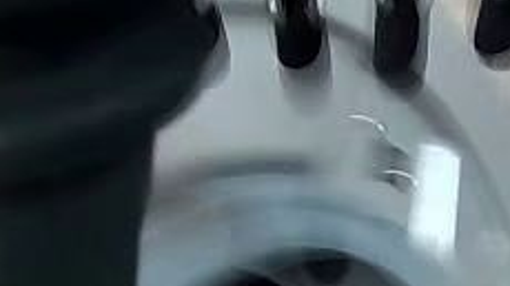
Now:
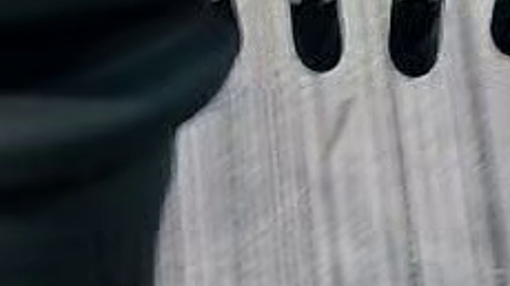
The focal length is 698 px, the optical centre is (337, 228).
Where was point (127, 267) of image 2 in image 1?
on the gripper
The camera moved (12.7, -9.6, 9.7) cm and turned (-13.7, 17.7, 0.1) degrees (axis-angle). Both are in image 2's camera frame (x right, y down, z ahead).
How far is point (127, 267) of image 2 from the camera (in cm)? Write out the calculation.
In image 1: it moves with the camera, so can't triangulate
Depth ≈ 6.6 cm
